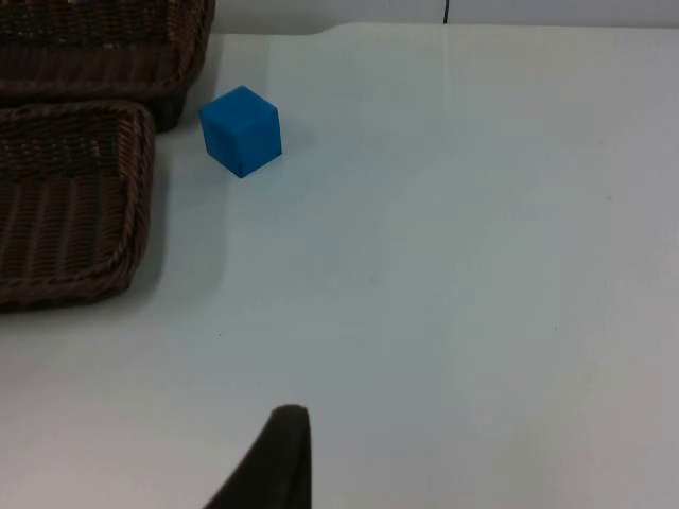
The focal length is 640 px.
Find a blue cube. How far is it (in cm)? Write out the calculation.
Location: (242, 130)
Edges: (221, 96), (263, 165)
Span in the image = √((263 − 221)² + (165 − 96)²) = 81 px
Actual span ≈ 6.8 cm
Depth = focal length × actual span / span in the image = 640 × 6.8 / 81 = 53.7 cm
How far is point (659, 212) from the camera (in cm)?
53.7
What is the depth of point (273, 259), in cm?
51.0
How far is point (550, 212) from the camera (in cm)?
54.0
